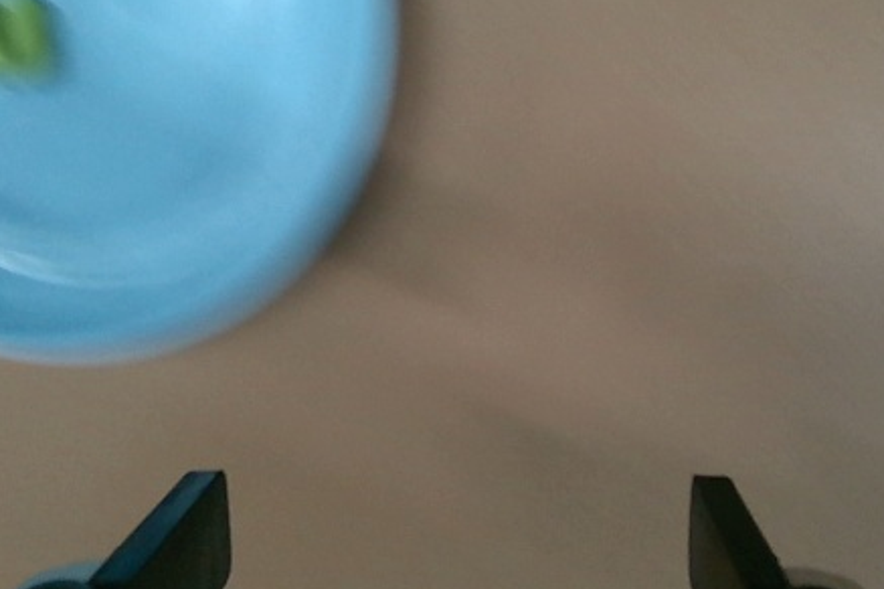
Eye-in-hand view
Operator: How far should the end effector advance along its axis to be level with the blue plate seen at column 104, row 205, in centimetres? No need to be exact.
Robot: 8 cm
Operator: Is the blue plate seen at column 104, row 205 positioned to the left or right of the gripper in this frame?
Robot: Left
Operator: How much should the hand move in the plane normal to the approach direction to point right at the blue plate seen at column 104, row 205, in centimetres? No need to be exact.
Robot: Left: 11 cm / up: 6 cm
